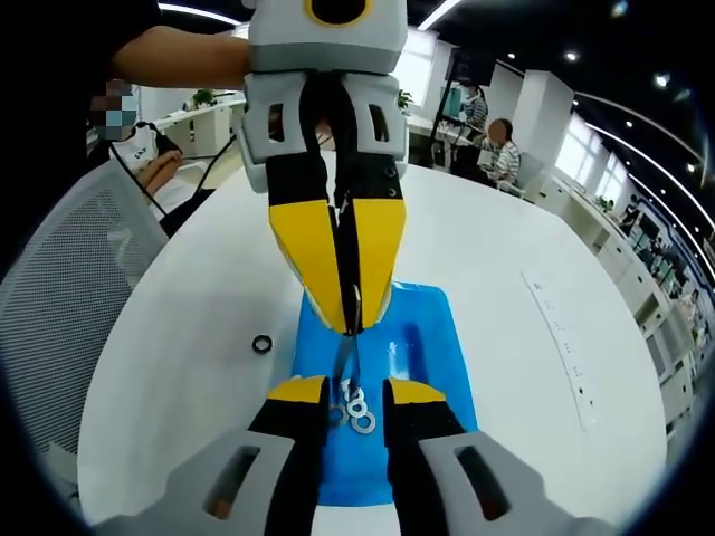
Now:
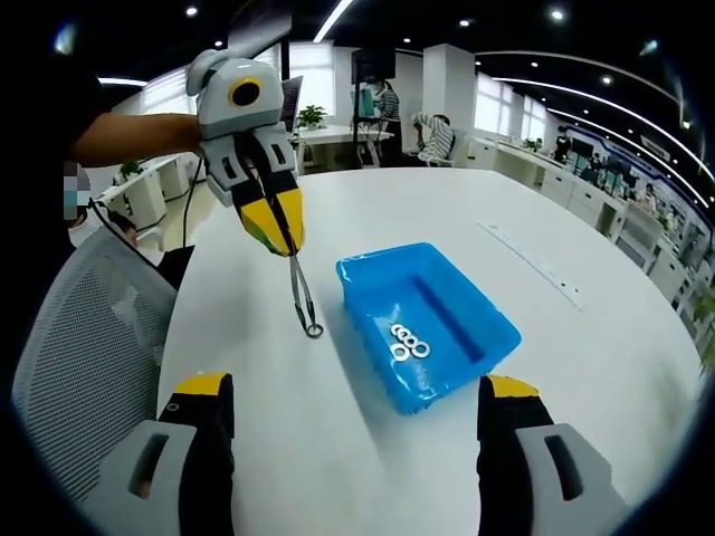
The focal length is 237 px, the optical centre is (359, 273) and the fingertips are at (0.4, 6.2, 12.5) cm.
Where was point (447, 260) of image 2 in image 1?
[452, 321]
